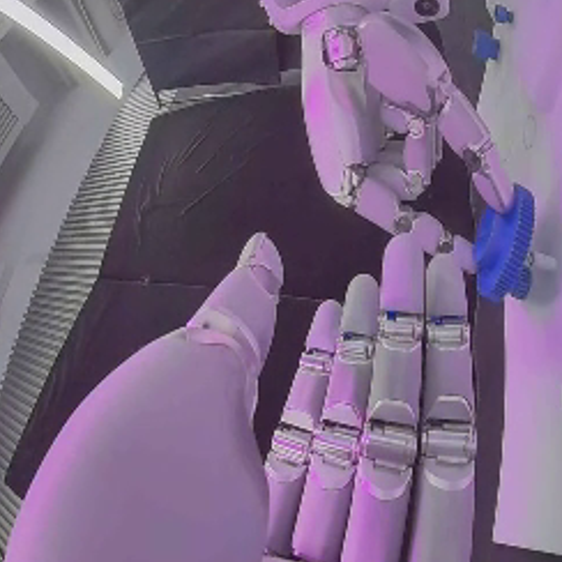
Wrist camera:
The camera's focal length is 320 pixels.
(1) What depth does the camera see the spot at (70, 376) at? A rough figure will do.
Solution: 93 cm.
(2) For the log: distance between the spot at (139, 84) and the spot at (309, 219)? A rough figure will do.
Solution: 156 cm.
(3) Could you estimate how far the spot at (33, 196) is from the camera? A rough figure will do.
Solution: 165 cm.
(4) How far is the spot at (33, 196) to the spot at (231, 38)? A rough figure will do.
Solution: 149 cm.
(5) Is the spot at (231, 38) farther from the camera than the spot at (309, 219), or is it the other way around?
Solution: The spot at (231, 38).
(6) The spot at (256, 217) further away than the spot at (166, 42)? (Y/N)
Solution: N.
